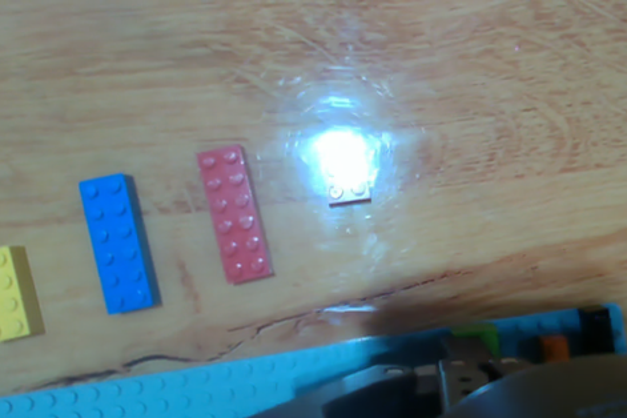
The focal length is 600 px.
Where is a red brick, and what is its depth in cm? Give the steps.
Pixel: (234, 214)
Edge pixels: (218, 148), (251, 280)
Span in pixels = sqrt((251 - 218)**2 + (280 - 148)**2) = 136 px
Physical span ~ 4.9 cm
Depth = focal length * physical span / span in pixels = 600 * 4.9 / 136 = 21.6 cm
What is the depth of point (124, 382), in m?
0.218
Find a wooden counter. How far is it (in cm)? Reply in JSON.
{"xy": [574, 159], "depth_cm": 22.7}
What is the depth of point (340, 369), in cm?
22.1
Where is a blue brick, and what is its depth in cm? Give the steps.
Pixel: (115, 245)
Edge pixels: (104, 177), (135, 311)
Span in pixels = sqrt((135 - 104)**2 + (311 - 177)**2) = 138 px
Physical span ~ 4.8 cm
Depth = focal length * physical span / span in pixels = 600 * 4.8 / 138 = 20.9 cm
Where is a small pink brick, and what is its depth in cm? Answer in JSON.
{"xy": [350, 191], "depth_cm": 22.2}
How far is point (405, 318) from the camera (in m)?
0.226
